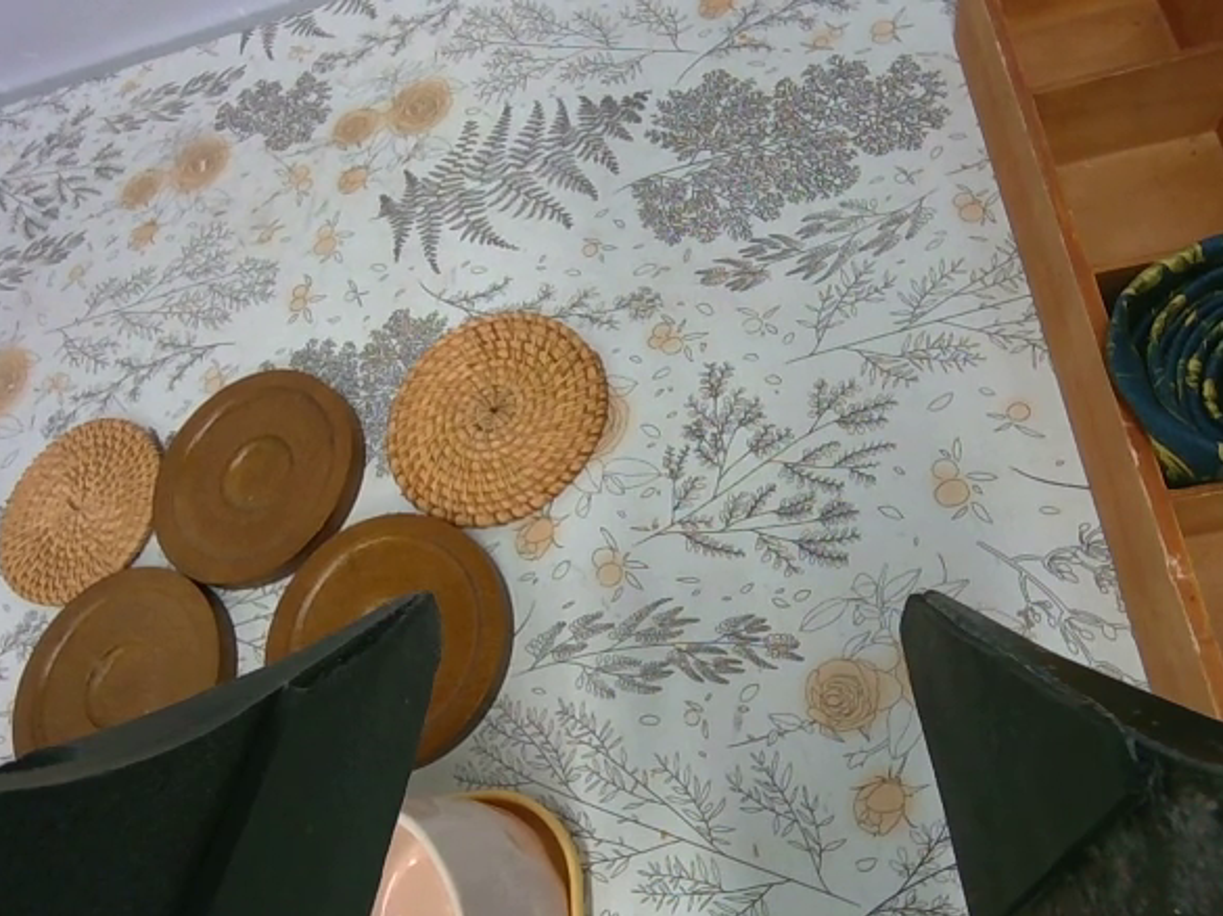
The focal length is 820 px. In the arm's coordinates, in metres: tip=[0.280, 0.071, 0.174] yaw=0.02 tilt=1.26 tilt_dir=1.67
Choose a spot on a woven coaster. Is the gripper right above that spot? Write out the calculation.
Woven coaster: pixel (496, 419)
Spot straight below the gripper: (787, 724)
Offset right in the picture ≈ -0.122 m
Offset up in the picture ≈ 0.136 m
Picture right, in the arm's axes = (cos(yaw), sin(yaw)) = (cos(0.02), sin(0.02)) = (1.000, 0.020)
Picture up, in the arm's axes = (-sin(yaw), cos(yaw)) = (-0.020, 1.000)
Move = offset right × picture right + offset up × picture up = -0.122 × (1.000, 0.020) + 0.136 × (-0.020, 1.000) = (-0.125, 0.134) m
Target = tip + move = (0.280, 0.071) + (-0.125, 0.134) = (0.155, 0.205) m
Length of the move = √((-0.125)² + 0.134²) = 0.183 m
Lined up (within 0.02 m)? 0.183 ≥ 0.02, so no
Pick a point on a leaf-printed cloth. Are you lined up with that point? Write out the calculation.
Leaf-printed cloth: pixel (1221, 339)
Spot straight below the gripper: (787, 724)
Offset right in the picture ≈ 0.156 m
Offset up in the picture ≈ 0.115 m
Picture right, in the arm's axes = (cos(yaw), sin(yaw)) = (cos(0.02), sin(0.02)) = (1.000, 0.020)
Picture up, in the arm's axes = (-sin(yaw), cos(yaw)) = (-0.020, 1.000)
Move = offset right × picture right + offset up × picture up = 0.156 × (1.000, 0.020) + 0.115 × (-0.020, 1.000) = (0.154, 0.118) m
Target = tip + move = (0.280, 0.071) + (0.154, 0.118) = (0.434, 0.189) m
Length of the move = √(0.154² + 0.118²) = 0.194 m
Lined up (within 0.02 m)? 0.194 ≥ 0.02, so no
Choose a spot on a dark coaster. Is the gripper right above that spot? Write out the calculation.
Dark coaster: pixel (264, 465)
Spot straight below the gripper: (787, 724)
Offset right in the picture ≈ -0.243 m
Offset up in the picture ≈ 0.127 m
Picture right, in the arm's axes = (cos(yaw), sin(yaw)) = (cos(0.02), sin(0.02)) = (1.000, 0.020)
Picture up, in the arm's axes = (-sin(yaw), cos(yaw)) = (-0.020, 1.000)
Move = offset right × picture right + offset up × picture up = -0.243 × (1.000, 0.020) + 0.127 × (-0.020, 1.000) = (-0.246, 0.122) m
Target = tip + move = (0.280, 0.071) + (-0.246, 0.122) = (0.034, 0.193) m
Length of the move = √((-0.246)² + 0.122²) = 0.275 m
Lined up (within 0.02 m)? 0.275 ≥ 0.02, so no
